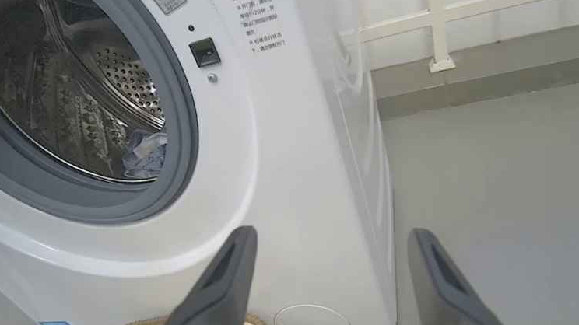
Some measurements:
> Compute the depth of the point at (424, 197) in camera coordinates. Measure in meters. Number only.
0.760
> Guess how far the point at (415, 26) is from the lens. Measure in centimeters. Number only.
105.2
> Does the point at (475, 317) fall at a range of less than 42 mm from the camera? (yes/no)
No.
